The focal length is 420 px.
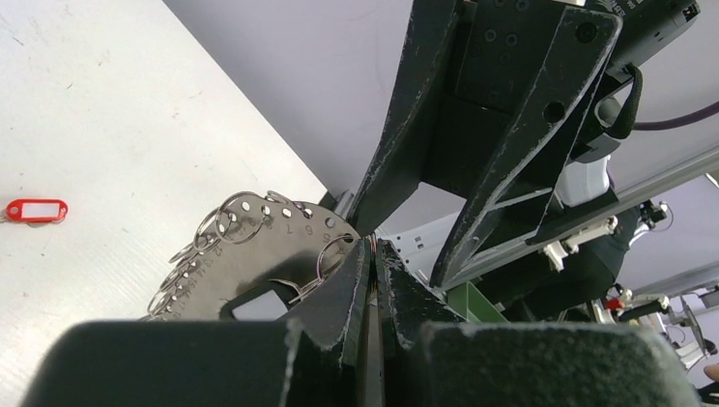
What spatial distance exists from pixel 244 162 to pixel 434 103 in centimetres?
54.3

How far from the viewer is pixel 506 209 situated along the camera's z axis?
0.640 ft

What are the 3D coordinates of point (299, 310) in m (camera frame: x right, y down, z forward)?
(-0.012, 0.022, 0.086)

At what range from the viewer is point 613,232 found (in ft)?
6.235

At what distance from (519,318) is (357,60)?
1.646m

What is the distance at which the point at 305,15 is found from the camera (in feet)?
2.429

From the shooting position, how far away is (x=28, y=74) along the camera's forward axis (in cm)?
49.6

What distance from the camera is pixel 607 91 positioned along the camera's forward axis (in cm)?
26.9

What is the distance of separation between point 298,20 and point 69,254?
52.3 centimetres

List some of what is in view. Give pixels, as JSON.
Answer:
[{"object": "keyring", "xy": [246, 250]}]

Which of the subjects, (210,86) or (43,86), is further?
(210,86)

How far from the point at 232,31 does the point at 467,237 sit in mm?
761

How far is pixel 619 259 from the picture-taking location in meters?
1.973

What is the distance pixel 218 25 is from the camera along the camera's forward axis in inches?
30.96

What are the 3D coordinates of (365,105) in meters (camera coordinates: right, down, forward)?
(0.013, -0.185, 0.794)

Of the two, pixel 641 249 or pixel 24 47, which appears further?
pixel 641 249

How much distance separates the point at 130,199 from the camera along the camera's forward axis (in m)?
0.516

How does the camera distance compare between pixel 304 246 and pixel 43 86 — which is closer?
pixel 304 246
